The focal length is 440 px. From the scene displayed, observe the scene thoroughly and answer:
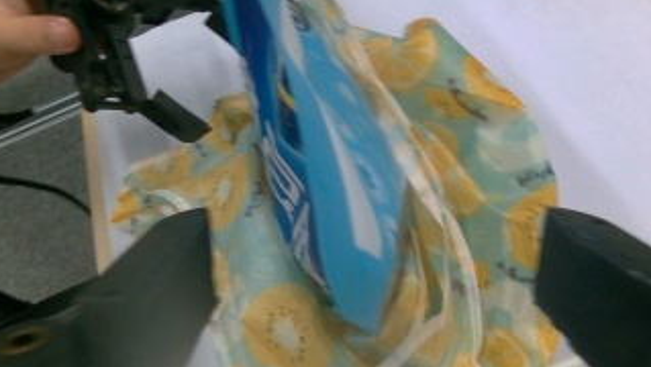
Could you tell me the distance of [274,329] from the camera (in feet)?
0.692

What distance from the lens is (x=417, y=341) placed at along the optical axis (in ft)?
0.693

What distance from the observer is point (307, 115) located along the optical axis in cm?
15.8

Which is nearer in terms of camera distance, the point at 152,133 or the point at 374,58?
the point at 374,58

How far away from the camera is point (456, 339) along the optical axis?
8.54 inches

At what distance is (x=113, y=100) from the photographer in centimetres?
26.1

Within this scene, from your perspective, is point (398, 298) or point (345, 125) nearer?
point (345, 125)

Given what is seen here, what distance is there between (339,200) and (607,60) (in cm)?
31.8

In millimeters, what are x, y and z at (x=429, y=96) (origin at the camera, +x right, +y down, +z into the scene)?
(61, -50, 260)

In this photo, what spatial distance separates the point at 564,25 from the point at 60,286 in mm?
1209

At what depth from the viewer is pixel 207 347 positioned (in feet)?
1.024

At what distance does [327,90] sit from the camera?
0.165 meters

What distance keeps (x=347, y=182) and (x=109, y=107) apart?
0.171m

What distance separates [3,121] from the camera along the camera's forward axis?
1.313 m

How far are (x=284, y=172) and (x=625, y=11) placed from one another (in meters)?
0.363

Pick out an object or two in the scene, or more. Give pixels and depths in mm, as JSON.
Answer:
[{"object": "blue food pouch", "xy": [327, 166], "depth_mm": 159}, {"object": "lemon-print cloth bag", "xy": [433, 298], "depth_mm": 221}]

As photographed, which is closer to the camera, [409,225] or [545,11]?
[409,225]

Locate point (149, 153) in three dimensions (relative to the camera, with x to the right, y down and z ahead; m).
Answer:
(-0.153, -0.025, 0.391)
